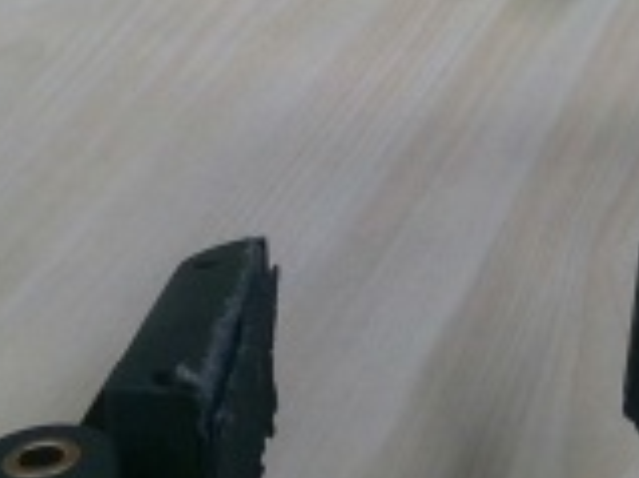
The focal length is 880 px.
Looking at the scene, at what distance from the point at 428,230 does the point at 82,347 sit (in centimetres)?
7.6

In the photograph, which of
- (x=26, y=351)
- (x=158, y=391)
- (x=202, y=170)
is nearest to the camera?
(x=158, y=391)

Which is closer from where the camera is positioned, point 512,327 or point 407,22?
point 512,327

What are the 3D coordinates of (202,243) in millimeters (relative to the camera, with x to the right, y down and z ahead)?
(-25, 1, 189)

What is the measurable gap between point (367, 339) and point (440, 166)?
50 mm

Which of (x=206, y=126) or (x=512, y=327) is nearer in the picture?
(x=512, y=327)

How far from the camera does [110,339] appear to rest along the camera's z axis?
0.574 ft

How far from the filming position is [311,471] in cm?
15.8

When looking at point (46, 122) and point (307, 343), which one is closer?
point (307, 343)

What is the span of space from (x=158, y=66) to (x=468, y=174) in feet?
0.270

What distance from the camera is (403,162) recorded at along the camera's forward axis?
20.4cm

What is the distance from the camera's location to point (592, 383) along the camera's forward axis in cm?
16.9

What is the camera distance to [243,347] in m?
0.086

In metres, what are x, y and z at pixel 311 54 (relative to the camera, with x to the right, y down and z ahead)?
(-0.002, -0.047, 0.226)

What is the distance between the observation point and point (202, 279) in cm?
9.4

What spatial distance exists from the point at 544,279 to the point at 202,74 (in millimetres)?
99

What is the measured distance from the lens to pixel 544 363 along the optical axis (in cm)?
17.2

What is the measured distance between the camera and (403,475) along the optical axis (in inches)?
6.22

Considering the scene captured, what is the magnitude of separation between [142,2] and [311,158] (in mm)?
71

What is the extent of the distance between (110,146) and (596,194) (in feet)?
0.372

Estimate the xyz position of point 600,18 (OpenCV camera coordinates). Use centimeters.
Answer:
(7.8, -6.1, 23.8)

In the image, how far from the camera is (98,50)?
22.5 cm

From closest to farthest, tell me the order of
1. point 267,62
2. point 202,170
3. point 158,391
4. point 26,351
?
point 158,391
point 26,351
point 202,170
point 267,62
